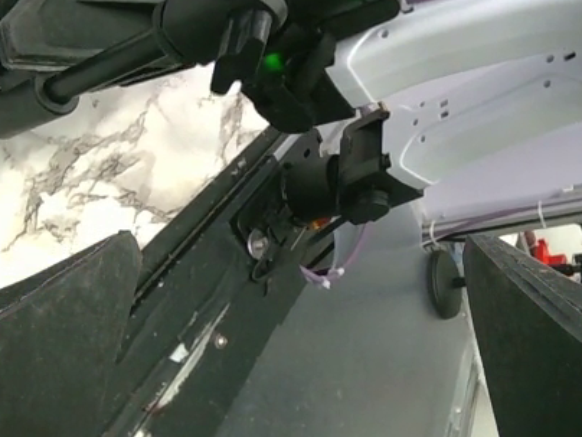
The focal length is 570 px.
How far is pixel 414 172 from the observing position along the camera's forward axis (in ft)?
1.535

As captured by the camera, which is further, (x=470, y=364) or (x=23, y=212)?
(x=470, y=364)

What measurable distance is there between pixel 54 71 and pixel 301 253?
0.379 m

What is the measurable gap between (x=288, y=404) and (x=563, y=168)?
19.90 inches

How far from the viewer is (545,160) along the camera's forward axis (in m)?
0.768

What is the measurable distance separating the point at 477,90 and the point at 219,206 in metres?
0.242

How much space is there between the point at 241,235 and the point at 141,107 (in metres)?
0.145

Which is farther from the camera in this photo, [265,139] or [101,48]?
[265,139]

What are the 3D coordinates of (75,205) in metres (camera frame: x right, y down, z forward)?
(-0.145, -0.009, 0.390)

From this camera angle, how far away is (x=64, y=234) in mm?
380

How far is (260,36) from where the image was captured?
23.2 centimetres

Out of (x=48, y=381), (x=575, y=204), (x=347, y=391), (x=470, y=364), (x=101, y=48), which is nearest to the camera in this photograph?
(x=48, y=381)

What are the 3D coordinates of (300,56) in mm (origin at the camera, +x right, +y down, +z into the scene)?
(6, -99, 342)

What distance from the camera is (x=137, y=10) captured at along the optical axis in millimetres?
246

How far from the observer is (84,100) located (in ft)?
1.340

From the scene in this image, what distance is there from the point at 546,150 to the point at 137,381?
615mm

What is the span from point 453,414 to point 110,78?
779mm

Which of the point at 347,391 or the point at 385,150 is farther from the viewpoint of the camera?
the point at 347,391

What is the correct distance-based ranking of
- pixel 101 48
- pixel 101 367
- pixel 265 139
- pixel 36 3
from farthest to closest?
1. pixel 265 139
2. pixel 101 48
3. pixel 36 3
4. pixel 101 367

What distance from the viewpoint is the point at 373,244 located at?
2.428 ft

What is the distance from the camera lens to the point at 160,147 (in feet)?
1.518

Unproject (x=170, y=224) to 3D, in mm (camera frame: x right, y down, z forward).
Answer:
(-96, 4, 460)

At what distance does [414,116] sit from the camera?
46.4 cm
